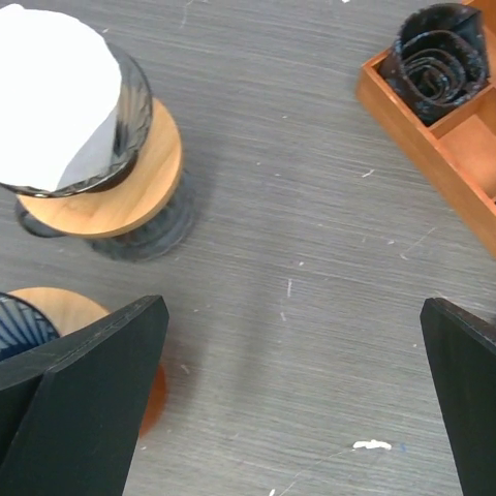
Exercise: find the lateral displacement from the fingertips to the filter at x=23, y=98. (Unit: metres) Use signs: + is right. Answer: -0.144
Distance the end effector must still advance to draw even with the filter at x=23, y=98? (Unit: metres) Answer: 0.134
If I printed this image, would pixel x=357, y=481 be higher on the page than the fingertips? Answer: no
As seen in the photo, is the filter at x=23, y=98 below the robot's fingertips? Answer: no
